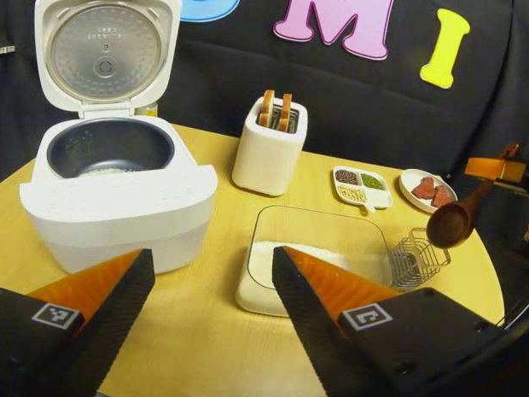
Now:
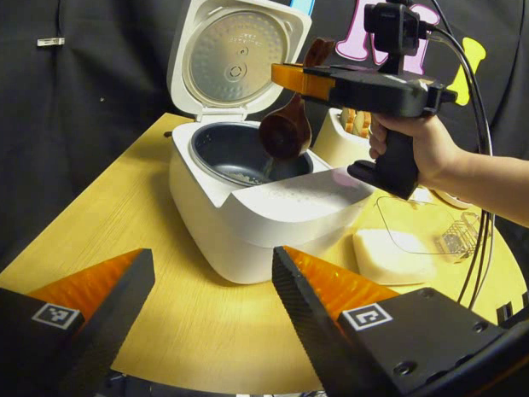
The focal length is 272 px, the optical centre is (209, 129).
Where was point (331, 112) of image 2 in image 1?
[255, 104]
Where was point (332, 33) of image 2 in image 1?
[268, 14]
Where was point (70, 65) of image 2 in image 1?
[21, 70]
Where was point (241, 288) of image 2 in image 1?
hidden
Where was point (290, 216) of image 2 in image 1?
[56, 216]
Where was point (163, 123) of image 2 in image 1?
hidden
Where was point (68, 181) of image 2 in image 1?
hidden
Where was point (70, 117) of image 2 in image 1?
[25, 117]
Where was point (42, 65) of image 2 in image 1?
out of view
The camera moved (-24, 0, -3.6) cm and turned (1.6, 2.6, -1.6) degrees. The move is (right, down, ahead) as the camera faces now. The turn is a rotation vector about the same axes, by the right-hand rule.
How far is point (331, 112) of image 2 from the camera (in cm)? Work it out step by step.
In image 1: (255, 104)
Lens distortion: too large to triangulate
Depth by eye: about 67.5 cm
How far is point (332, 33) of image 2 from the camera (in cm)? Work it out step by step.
In image 1: (268, 14)
Lens distortion: too large to triangulate
Depth by eye: about 72.7 cm
